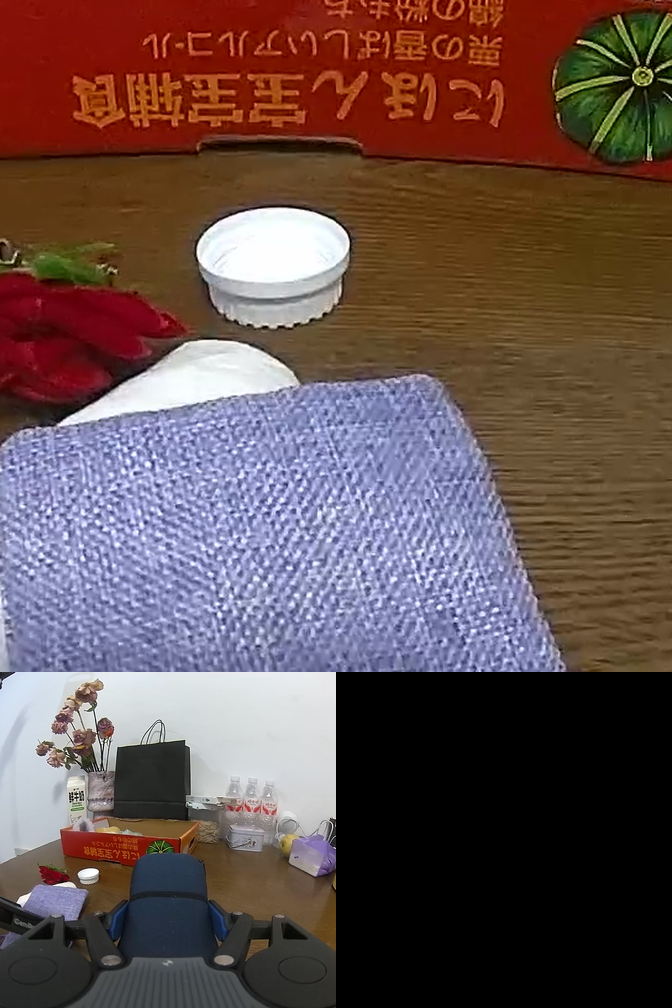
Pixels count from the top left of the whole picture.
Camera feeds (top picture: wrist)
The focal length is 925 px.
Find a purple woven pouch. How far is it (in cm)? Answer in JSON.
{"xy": [268, 625], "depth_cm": 15.1}
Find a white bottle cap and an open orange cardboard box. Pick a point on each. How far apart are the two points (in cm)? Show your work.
White bottle cap: pixel (274, 264), depth: about 23.7 cm
Open orange cardboard box: pixel (305, 82), depth: about 29.6 cm
Gap across the image: about 8.0 cm
Depth gap = 29.6 - 23.7 = 5.9 cm
Straight-line distance = sqrt(gap across the image^2 + depth gap^2) = sqrt(8.0^2 + 5.9^2) = 9.9 cm
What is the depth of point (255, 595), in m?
0.154
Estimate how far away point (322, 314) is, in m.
0.246
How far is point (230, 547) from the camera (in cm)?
15.9
